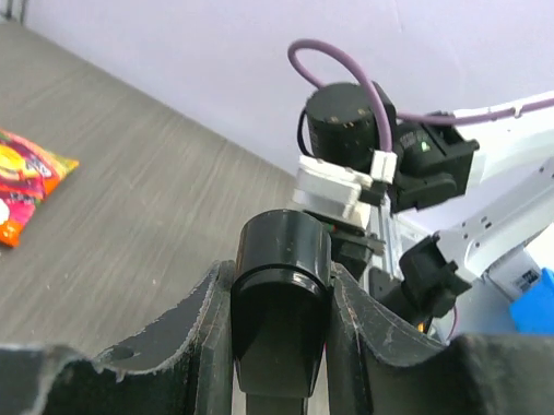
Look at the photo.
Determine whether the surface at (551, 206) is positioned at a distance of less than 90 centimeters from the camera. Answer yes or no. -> yes
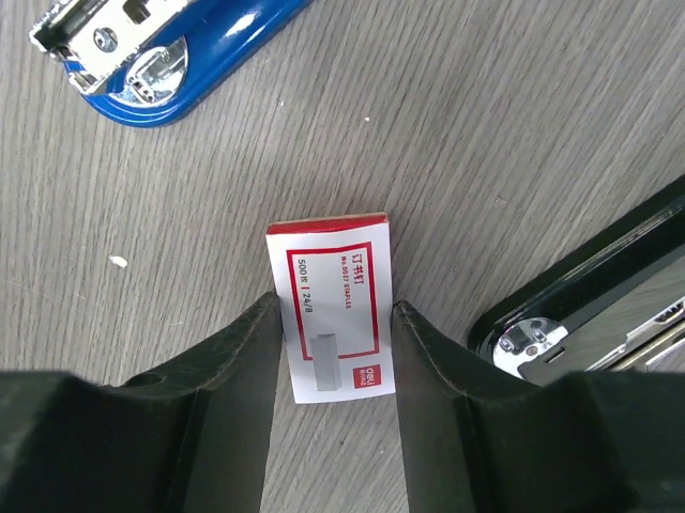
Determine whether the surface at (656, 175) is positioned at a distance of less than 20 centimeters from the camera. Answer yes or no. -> yes
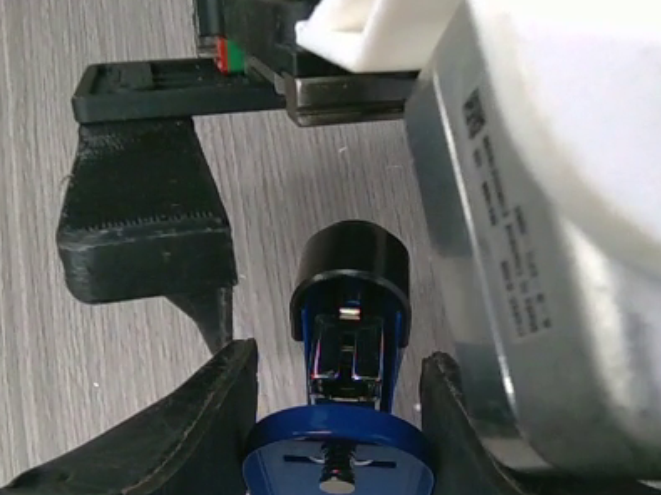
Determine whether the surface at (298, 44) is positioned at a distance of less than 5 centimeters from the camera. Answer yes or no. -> no
